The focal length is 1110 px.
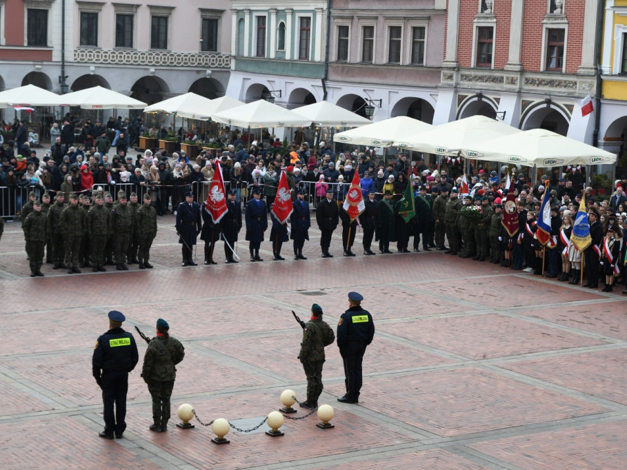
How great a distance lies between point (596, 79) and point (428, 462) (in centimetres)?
2937

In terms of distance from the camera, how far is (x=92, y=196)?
77.7 feet

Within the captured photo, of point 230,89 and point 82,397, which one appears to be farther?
point 230,89

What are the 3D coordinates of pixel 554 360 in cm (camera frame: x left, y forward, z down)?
(-376, 1732, 196)

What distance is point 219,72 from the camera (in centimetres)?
6010

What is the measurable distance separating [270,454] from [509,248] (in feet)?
45.3

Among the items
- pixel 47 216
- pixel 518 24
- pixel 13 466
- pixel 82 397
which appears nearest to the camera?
pixel 13 466

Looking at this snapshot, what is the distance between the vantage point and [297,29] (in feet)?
173

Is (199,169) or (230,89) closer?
(199,169)

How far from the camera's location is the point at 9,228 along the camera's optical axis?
27.9 meters

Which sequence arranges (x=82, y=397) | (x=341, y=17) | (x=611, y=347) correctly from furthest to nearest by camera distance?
(x=341, y=17) > (x=611, y=347) > (x=82, y=397)

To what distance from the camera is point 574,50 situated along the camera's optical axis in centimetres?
4035

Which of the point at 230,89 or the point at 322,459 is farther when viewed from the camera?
the point at 230,89

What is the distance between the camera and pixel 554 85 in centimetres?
4092

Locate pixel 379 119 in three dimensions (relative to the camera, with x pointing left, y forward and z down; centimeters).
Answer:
(-287, 4881, -507)

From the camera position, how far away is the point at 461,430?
1376cm

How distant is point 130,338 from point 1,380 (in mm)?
3020

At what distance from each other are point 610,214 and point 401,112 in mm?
25839

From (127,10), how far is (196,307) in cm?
3902

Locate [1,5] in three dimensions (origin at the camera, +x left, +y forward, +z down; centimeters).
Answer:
(1489, 5319, -1099)

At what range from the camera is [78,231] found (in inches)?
894

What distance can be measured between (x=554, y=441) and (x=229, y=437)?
155 inches

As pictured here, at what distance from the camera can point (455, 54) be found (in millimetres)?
44925
